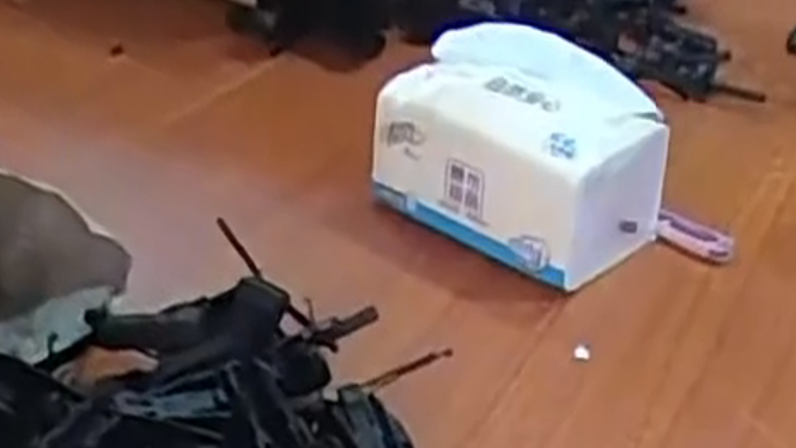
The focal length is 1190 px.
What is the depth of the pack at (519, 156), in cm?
63.7
